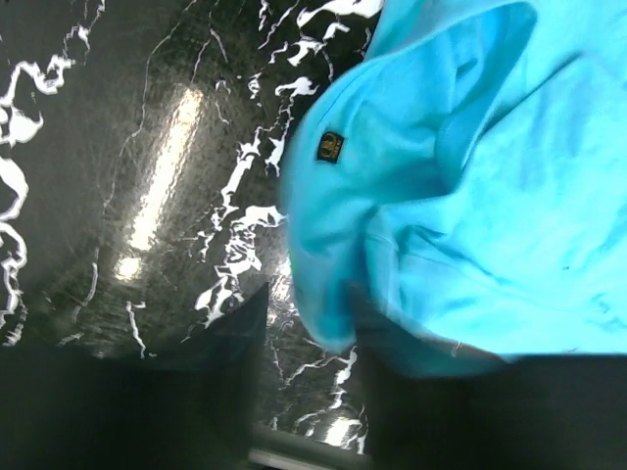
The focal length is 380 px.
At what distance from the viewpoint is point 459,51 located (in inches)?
8.28

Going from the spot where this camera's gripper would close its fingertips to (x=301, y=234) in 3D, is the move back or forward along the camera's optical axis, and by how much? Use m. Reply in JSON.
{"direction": "forward", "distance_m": 0.068}

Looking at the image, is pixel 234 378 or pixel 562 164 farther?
pixel 562 164

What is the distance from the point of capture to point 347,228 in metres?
0.221

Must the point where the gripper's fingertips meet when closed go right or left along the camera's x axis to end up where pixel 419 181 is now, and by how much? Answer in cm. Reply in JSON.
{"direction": "right", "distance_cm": 6.2}

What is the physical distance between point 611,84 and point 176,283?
0.938 ft

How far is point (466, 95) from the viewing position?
0.705 feet

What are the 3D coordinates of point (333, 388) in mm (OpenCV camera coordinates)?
(14, 112, 284)

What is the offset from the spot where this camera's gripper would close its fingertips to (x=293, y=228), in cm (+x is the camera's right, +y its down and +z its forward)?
(-1.0, -2.5, 6.8)

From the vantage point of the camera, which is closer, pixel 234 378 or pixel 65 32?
pixel 234 378

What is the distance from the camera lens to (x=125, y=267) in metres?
0.234

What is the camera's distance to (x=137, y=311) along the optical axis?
24.5 centimetres

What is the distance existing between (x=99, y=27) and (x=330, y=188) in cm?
14.5

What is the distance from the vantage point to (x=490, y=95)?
0.208m

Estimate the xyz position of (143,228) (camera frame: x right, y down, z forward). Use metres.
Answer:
(-0.103, -0.006, 0.228)

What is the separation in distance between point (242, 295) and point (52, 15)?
181mm

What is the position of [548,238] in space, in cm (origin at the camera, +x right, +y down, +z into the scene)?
(14.4, 0.0, 23.4)

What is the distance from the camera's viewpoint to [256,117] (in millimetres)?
216

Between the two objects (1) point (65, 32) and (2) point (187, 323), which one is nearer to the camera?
(1) point (65, 32)

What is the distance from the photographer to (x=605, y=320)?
0.279 metres

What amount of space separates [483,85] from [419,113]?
1.46 inches

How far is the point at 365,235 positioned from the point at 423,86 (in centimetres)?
9.0

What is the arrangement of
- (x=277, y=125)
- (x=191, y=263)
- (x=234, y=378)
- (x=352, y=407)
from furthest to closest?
(x=191, y=263) > (x=277, y=125) > (x=352, y=407) > (x=234, y=378)

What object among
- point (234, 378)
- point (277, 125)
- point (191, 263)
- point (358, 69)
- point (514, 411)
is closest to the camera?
point (514, 411)

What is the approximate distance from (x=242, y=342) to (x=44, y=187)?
0.196 m

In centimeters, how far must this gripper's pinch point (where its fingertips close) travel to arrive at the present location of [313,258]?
7.0

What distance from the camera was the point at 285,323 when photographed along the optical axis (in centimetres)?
26.0
